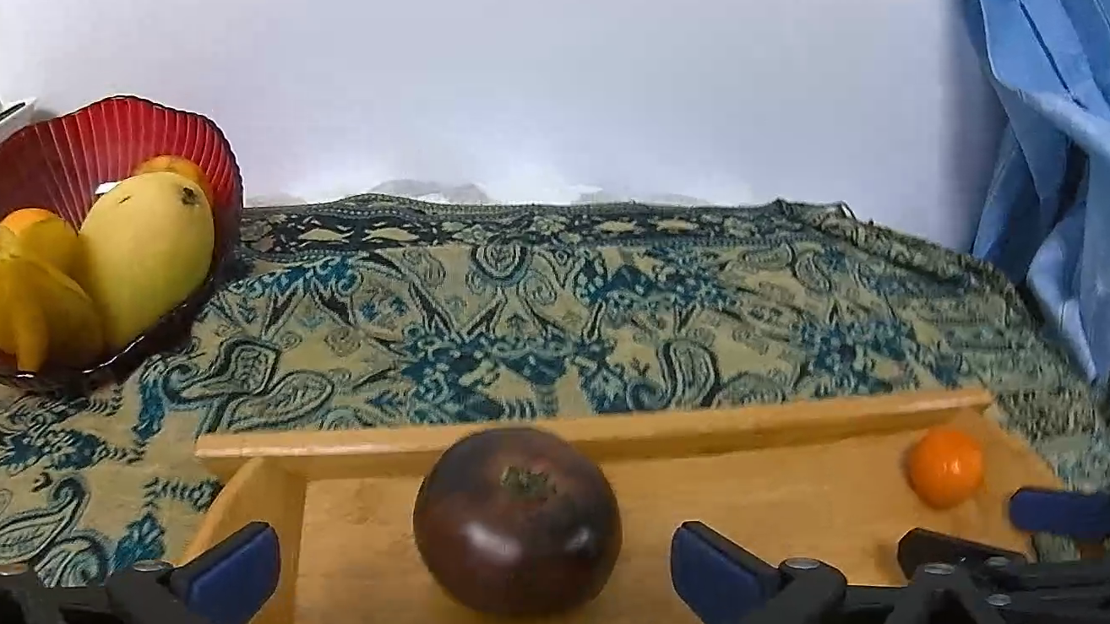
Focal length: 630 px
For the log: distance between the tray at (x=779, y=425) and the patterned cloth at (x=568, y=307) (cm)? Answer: 14.1cm
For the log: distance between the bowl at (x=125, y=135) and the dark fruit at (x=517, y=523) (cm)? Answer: 38.8cm
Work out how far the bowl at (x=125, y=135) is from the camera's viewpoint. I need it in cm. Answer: 37.2cm
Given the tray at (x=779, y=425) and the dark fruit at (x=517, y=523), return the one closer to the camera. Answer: the dark fruit
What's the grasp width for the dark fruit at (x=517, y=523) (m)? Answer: 0.065m
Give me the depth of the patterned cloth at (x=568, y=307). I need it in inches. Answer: 13.7in
